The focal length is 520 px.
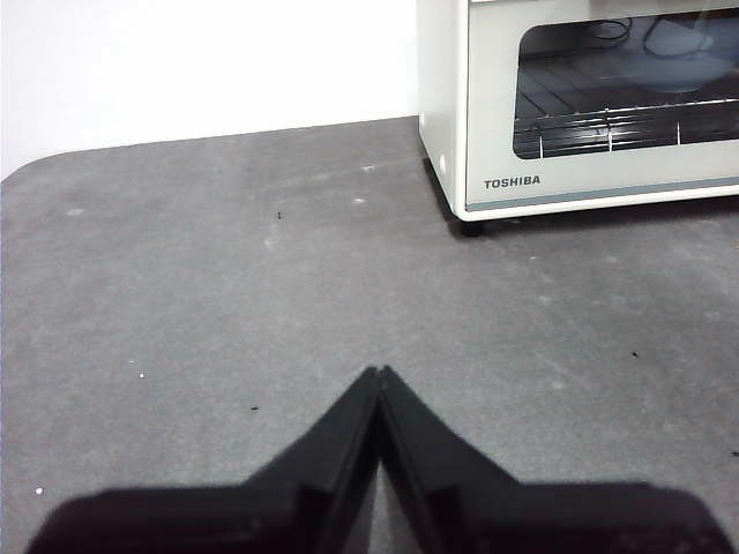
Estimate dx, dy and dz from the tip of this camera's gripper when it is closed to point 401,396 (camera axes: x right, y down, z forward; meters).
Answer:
(0.005, -0.002, -0.022)

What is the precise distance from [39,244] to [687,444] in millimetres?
516

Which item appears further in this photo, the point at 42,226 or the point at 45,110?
the point at 45,110

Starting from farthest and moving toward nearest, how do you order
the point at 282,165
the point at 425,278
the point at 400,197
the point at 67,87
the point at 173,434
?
the point at 67,87
the point at 282,165
the point at 400,197
the point at 425,278
the point at 173,434

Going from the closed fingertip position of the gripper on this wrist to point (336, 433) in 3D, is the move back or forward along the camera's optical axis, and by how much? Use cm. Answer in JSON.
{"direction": "back", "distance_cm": 3.8}

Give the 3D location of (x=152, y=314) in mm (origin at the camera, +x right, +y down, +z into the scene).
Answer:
(-158, 26, 369)

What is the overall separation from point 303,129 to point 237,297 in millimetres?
386

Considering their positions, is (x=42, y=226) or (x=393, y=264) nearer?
(x=393, y=264)

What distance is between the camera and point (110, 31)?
62.9 centimetres

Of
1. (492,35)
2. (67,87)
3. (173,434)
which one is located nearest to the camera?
(173,434)

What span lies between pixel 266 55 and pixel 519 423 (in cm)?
56.8

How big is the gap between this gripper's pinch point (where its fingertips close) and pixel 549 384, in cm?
18.3

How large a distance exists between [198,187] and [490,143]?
33.2 cm

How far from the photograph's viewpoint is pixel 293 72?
67.2 centimetres

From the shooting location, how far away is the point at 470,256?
402 millimetres

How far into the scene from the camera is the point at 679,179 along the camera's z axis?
0.395 m

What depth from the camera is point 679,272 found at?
1.197 feet

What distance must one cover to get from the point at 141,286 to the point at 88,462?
0.539ft

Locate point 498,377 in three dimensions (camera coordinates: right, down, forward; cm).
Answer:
(6.7, 5.6, 29.4)

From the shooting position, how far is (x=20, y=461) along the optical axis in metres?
0.270

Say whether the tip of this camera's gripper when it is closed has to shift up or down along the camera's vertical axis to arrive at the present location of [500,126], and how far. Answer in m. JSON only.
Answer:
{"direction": "up", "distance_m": 0.131}

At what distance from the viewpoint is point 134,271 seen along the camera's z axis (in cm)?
42.1

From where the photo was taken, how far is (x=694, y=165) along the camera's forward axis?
1.278 feet

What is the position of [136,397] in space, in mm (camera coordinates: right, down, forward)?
(-138, 69, 302)

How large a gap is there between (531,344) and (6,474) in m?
0.290

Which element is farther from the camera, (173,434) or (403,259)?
(403,259)

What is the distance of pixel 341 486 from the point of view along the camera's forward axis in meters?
0.079
